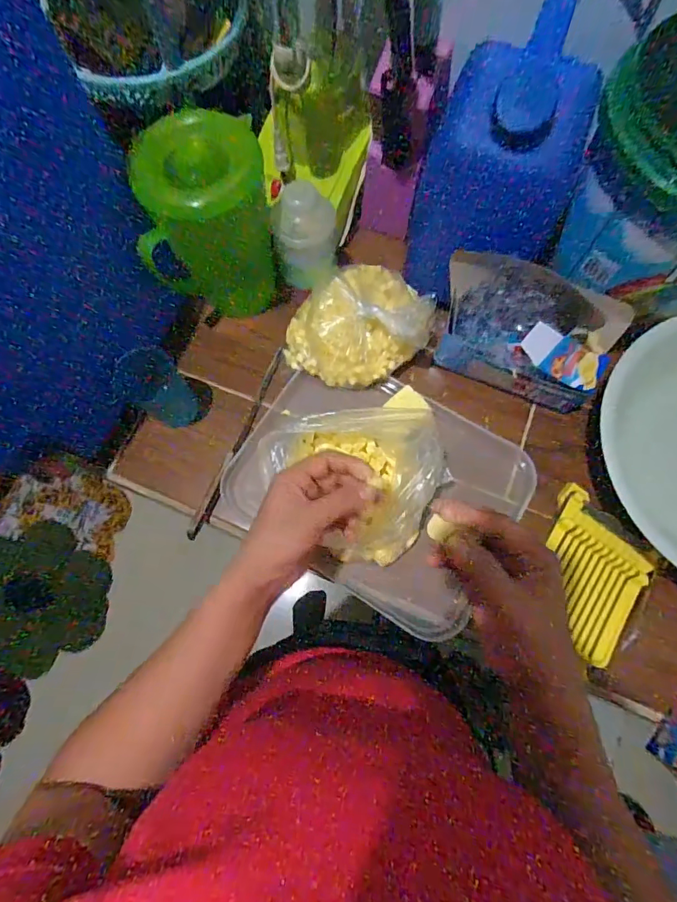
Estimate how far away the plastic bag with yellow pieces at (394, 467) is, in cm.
44.4
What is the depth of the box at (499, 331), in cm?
49.3
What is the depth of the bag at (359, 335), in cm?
51.3
